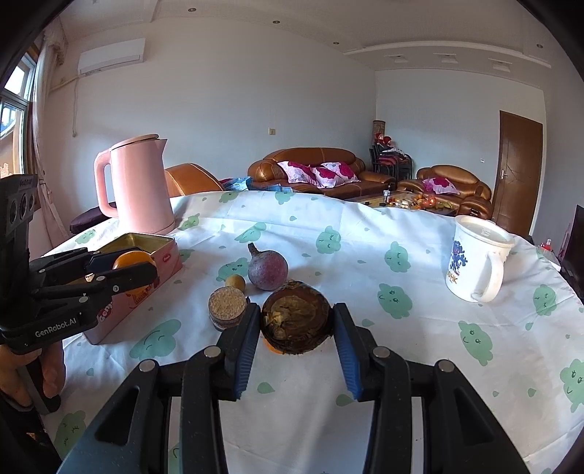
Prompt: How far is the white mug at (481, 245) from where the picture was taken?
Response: That's 20.0 centimetres.

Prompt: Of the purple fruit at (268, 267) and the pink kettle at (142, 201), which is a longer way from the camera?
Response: The pink kettle, by depth.

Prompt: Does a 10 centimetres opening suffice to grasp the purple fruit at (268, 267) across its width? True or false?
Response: true

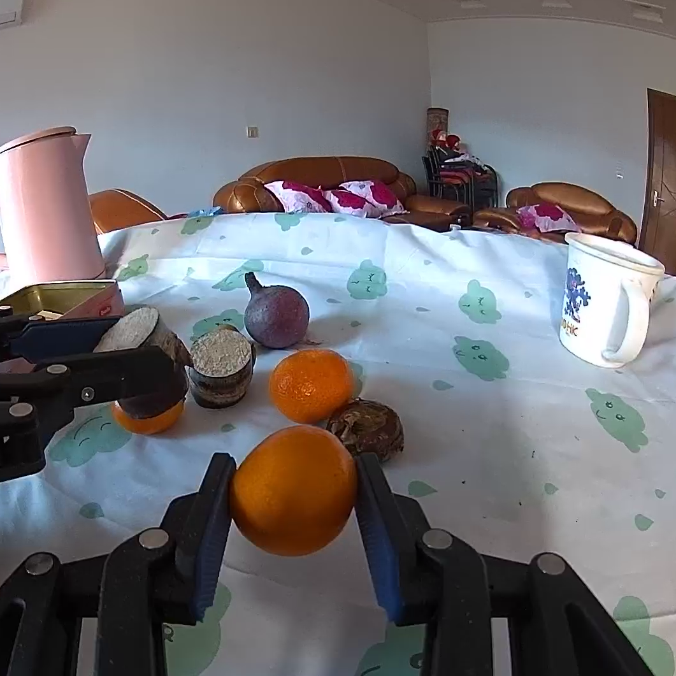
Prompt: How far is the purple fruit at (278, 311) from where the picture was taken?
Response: That's 28.1 centimetres.

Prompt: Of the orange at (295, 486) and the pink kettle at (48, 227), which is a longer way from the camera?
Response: The pink kettle, by depth.

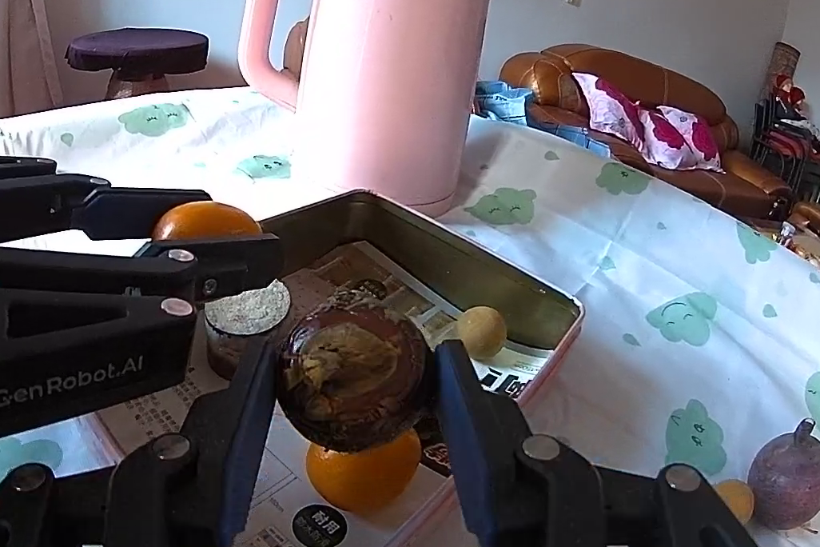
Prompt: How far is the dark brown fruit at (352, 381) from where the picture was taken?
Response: That's 10.5 centimetres.

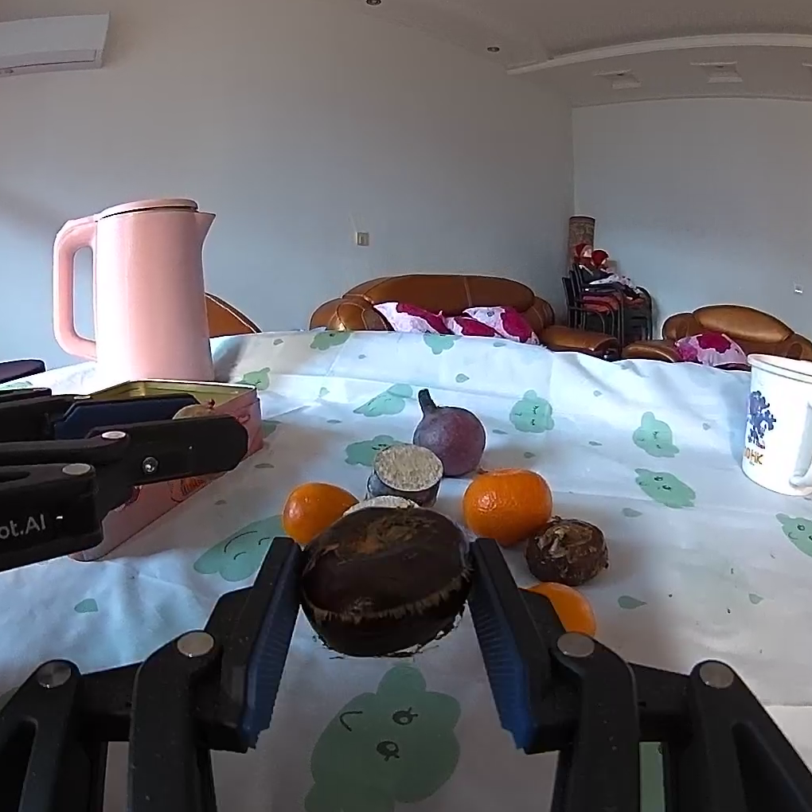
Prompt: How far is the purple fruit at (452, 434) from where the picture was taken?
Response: That's 32.0 centimetres.

